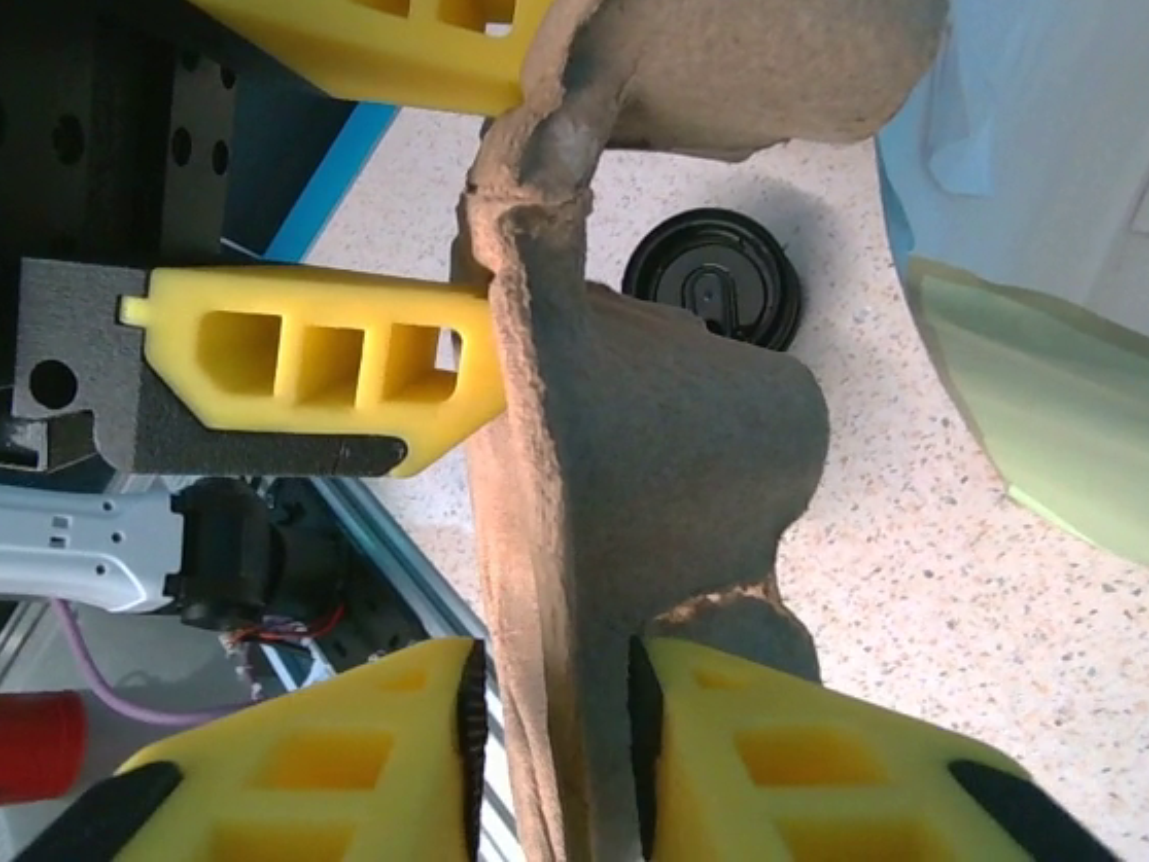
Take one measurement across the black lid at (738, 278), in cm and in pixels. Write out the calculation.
True span: about 8.8 cm
Opposite edges: (647, 238), (799, 305)
Apparent span = sqrt((799 - 647)^2 + (305 - 238)^2) = 166 px
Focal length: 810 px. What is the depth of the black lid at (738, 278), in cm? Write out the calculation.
Depth = focal length * true span / apparent span = 810 * 8.8 / 166 = 42.9 cm
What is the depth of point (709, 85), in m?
0.088
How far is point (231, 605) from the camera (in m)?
0.490
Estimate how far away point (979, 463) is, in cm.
38.4
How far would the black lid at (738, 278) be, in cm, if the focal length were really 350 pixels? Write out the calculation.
Depth = focal length * true span / apparent span = 350 * 8.8 / 166 = 18.6 cm
